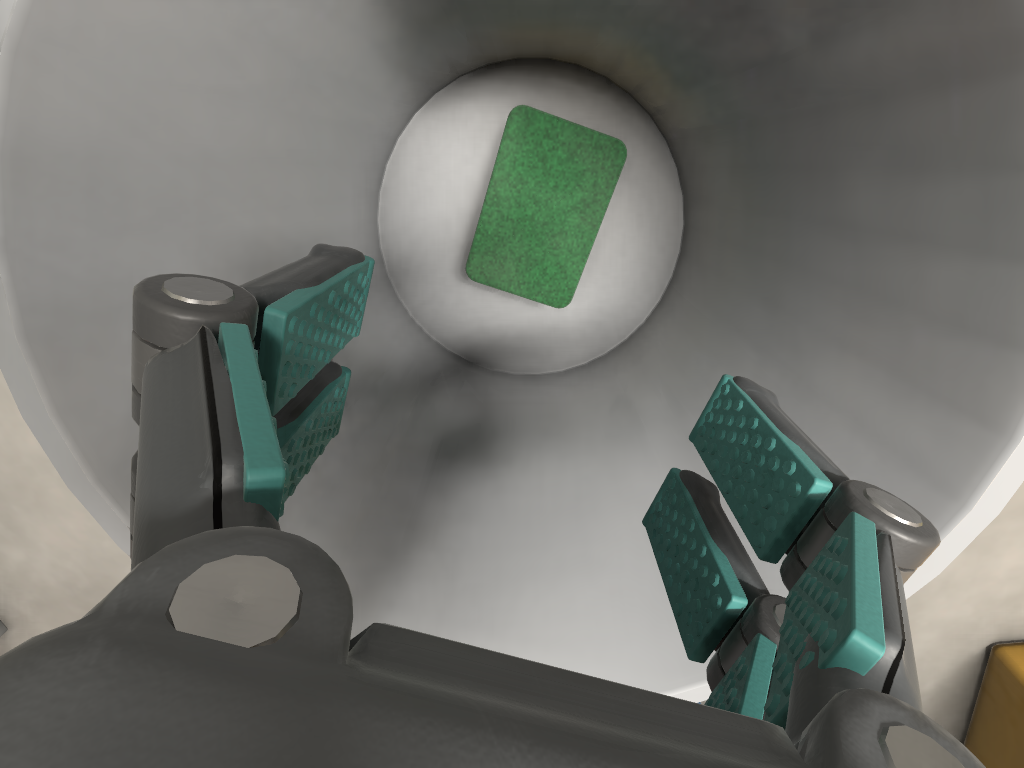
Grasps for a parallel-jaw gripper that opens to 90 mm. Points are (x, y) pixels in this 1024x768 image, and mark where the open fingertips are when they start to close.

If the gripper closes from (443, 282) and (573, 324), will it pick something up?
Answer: No

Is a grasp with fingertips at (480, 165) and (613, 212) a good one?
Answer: Yes

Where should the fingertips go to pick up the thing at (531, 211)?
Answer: [[469, 183], [610, 232]]

